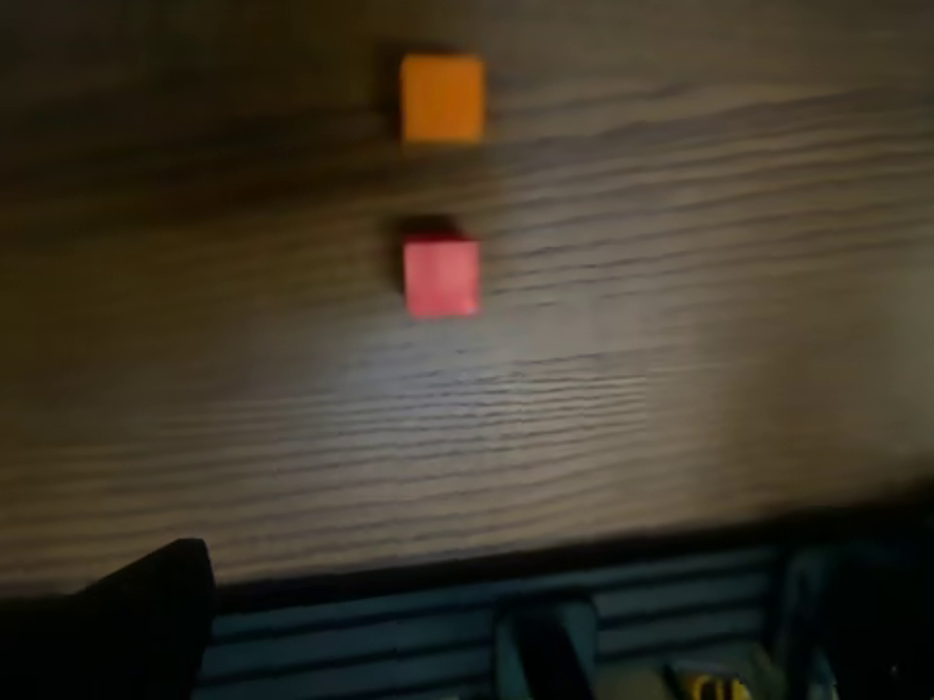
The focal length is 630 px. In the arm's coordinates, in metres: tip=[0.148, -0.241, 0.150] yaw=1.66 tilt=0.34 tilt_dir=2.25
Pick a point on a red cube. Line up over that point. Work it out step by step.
Red cube: pixel (440, 253)
Where the gripper would land: (416, 329)
Error right in the image ≈ 0.007 m
Error up in the image ≈ 0.034 m
Image right, in the arm's axes = (cos(yaw), sin(yaw)) = (cos(1.66), sin(1.66)) = (-0.089, 0.996)
Image up, in the arm's axes = (-sin(yaw), cos(yaw)) = (-0.996, -0.089)
Move = error right * image right + error up * image up = 0.007 * (-0.089, 0.996) + 0.034 * (-0.996, -0.089) = (-0.034, 0.004) m
Target = tip + move = (0.148, -0.241) + (-0.034, 0.004) = (0.114, -0.237) m
Distance to move = sqrt((-0.034)^2 + 0.004^2) = 0.034 m
Already lined up (within 0.02 m)? 0.034 >= 0.02, so no
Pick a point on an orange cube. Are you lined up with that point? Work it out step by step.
Orange cube: pixel (440, 78)
Where the gripper would land: (416, 329)
Error right in the image ≈ 0.008 m
Error up in the image ≈ 0.090 m
Image right, in the arm's axes = (cos(yaw), sin(yaw)) = (cos(1.66), sin(1.66)) = (-0.089, 0.996)
Image up, in the arm's axes = (-sin(yaw), cos(yaw)) = (-0.996, -0.089)
Move = error right * image right + error up * image up = 0.008 * (-0.089, 0.996) + 0.090 * (-0.996, -0.089) = (-0.090, 0.000) m
Target = tip + move = (0.148, -0.241) + (-0.090, 0.000) = (0.058, -0.241) m
Distance to move = sqrt((-0.090)^2 + 0.000^2) = 0.090 m
Lined up (within 0.02 m)? 0.090 >= 0.02, so no
